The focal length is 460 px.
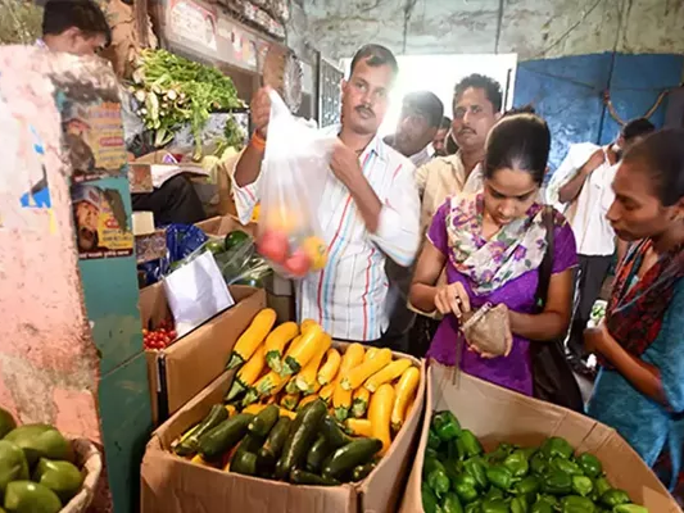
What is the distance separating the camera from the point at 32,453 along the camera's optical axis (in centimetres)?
75

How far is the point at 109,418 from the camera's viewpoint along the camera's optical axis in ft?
3.01

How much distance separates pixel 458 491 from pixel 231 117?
2.50m

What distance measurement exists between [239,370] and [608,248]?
1.33 meters

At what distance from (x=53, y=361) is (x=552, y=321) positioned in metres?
1.08

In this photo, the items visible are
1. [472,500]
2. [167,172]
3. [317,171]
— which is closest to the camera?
[472,500]

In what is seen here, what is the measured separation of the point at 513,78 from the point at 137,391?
137 cm

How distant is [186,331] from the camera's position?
1.25m

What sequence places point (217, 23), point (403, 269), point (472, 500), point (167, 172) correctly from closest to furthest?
point (472, 500)
point (403, 269)
point (167, 172)
point (217, 23)

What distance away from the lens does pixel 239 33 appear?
3196mm

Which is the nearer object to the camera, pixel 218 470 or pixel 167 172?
pixel 218 470

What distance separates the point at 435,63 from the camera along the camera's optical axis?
1.27 m

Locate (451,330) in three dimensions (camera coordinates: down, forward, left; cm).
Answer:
(20, 126, -30)

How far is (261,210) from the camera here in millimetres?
1249

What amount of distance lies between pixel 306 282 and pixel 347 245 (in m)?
0.19

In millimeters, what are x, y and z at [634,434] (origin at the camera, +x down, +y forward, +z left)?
(390, 1012, -642)

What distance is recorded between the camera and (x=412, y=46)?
1.18 meters

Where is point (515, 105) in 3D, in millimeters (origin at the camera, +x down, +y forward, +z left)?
(-533, 1630, -613)

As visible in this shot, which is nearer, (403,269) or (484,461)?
(484,461)

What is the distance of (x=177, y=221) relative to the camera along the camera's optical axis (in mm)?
2247

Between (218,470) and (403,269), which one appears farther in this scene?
(403,269)

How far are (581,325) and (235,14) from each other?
9.27 feet

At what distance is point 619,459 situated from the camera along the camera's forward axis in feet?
3.35
